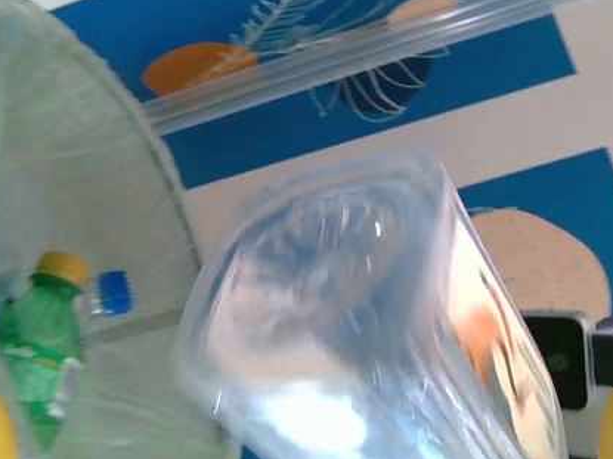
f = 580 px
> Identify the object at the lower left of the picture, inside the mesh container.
It is a green plastic bottle.
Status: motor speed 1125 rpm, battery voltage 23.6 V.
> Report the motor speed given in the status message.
1125 rpm
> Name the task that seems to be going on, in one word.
Sorting
> How far is point (117,70) from me, looking through this camera? Use metres.
0.761 metres
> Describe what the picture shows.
A clear, shiny plastic object is close to the camera above a blue and white patterned surface, beside a pale mesh container with bottles inside.
> Depth check: which is nearer the camera, the blue cap at (112,291) or the green bottle at (42,347)?
The green bottle
